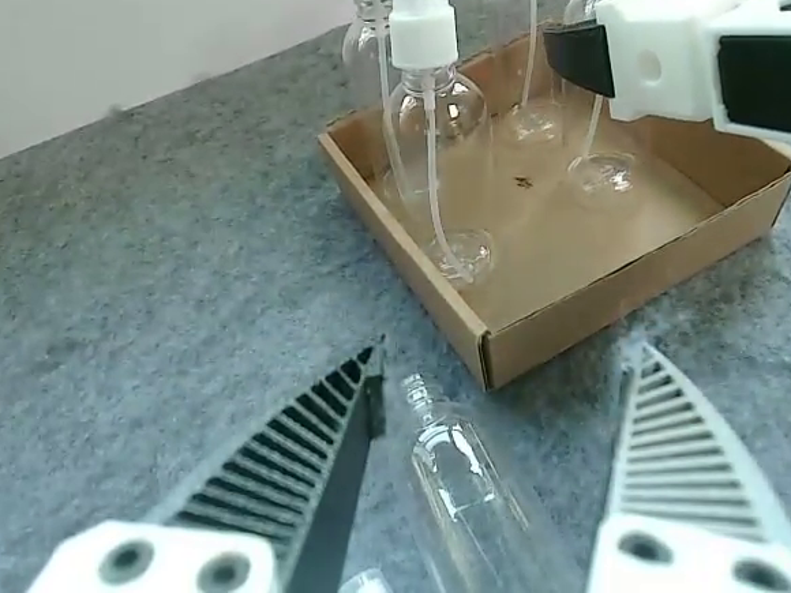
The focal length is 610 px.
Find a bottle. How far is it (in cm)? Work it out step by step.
Position in the image: (437, 122)
Edge pixels: (386, 114), (487, 111)
Size in the image = sqrt((487 - 386)^2 + (114 - 111)^2) = 101 px
Physical size ≈ 3.8 cm
Distance from the camera = focal length * physical size / size in the image = 610 * 3.8 / 101 = 23.0 cm
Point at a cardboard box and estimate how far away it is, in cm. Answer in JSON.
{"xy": [576, 266], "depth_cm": 27.8}
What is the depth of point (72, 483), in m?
0.25
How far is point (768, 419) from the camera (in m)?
0.22
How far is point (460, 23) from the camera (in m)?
0.43
